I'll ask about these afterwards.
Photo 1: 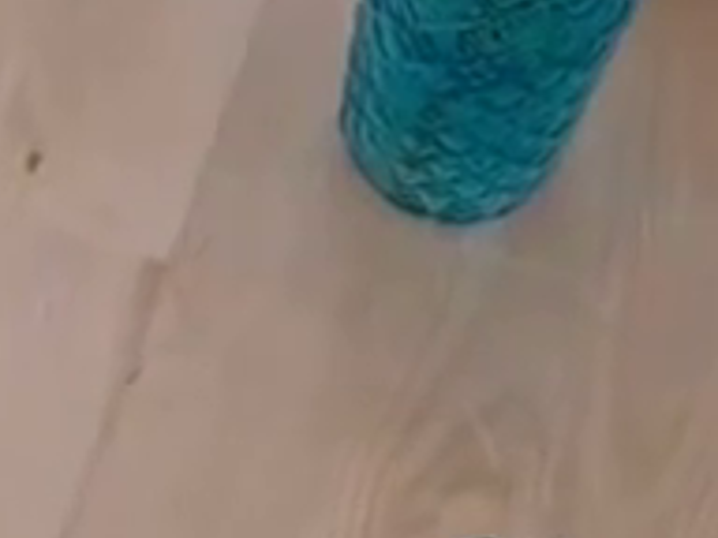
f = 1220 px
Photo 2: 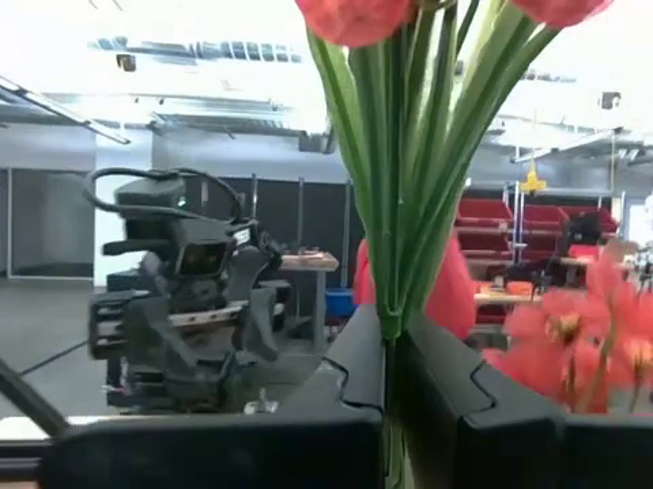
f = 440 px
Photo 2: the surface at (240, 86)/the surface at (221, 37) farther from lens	the surface at (240, 86)
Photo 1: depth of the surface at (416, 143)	26.9 cm
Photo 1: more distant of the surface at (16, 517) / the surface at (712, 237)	the surface at (712, 237)
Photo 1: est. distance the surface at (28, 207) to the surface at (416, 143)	9.2 cm
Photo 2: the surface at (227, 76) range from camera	432.0 cm
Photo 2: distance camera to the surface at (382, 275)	9.3 cm
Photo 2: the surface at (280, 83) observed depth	437.9 cm
